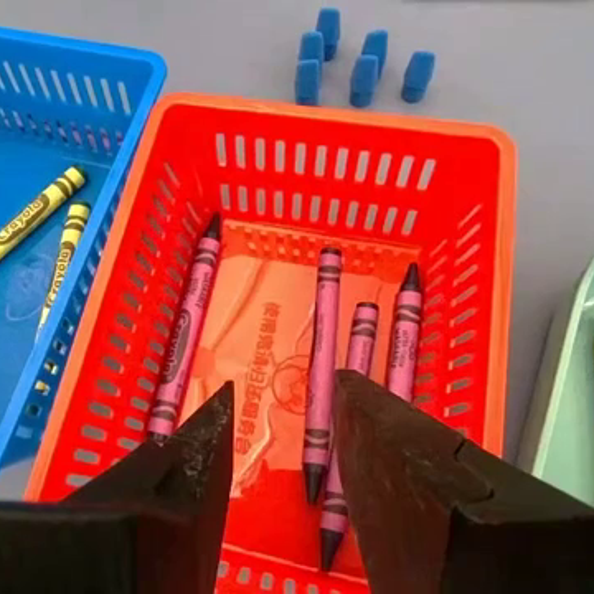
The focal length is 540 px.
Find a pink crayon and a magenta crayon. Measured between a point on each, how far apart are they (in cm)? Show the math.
Pink crayon: at (408, 299), depth: about 19.0 cm
Magenta crayon: at (327, 287), depth: about 19.6 cm
Difference across the image: about 2.8 cm
Depth difference = 19.6 - 19.0 = 0.6 cm
Total distance = sqrt(difference across the image^2 + depth difference^2) = sqrt(2.8^2 + 0.6^2) = 2.9 cm
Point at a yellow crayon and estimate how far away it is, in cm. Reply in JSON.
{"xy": [71, 180], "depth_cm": 22.7}
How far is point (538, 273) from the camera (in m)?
0.200
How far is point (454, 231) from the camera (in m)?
0.175
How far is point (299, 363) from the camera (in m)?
0.195
